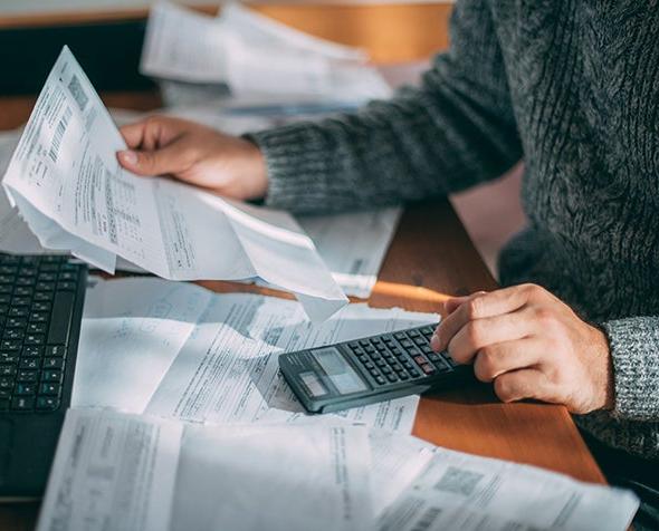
The calculator located at 371,369 appears at a camera distance of 107 centimeters.
